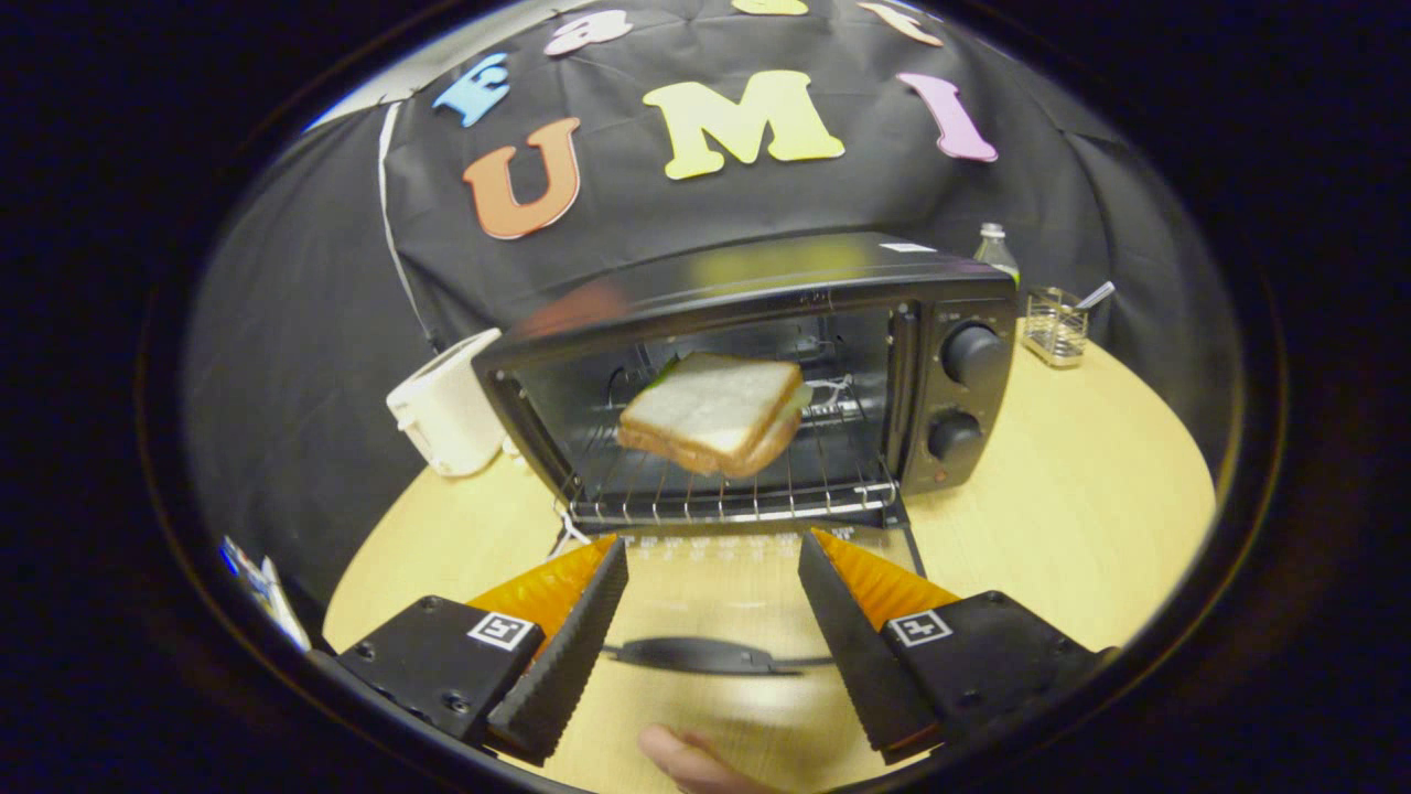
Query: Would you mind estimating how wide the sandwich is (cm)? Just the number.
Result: 11.3
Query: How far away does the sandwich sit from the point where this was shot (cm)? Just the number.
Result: 21.7
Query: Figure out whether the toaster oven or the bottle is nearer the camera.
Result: toaster oven
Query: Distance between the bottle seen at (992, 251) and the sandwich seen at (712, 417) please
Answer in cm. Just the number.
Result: 37.4
